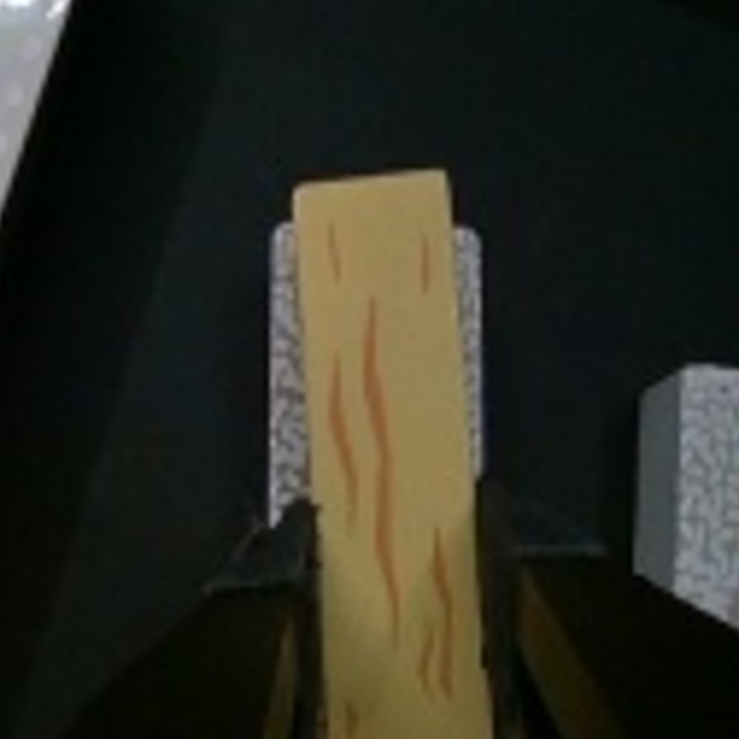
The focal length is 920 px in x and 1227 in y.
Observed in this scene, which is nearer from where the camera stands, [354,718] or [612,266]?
[354,718]

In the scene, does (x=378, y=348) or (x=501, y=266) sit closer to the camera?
(x=378, y=348)

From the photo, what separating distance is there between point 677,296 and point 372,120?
63 millimetres

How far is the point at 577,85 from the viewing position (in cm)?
18.1

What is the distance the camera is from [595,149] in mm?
179

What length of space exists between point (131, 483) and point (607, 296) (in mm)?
92

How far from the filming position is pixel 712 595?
0.500 feet

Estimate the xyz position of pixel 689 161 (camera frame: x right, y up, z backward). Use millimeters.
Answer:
(61, 30, -179)

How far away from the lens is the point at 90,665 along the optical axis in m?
0.160

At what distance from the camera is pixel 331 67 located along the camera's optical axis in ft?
0.592

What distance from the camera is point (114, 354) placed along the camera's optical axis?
0.170 metres

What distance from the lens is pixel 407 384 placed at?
0.137 m

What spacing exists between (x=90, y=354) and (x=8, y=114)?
0.037m

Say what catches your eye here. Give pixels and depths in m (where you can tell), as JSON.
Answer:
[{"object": "egg block", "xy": [395, 478], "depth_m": 0.135}, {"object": "white rice block", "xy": [272, 366]}]

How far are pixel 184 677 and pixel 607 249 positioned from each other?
113mm

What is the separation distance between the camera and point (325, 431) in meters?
0.136

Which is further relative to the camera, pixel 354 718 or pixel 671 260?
pixel 671 260

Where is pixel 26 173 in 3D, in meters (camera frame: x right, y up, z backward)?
(-0.056, 0.024, -0.151)
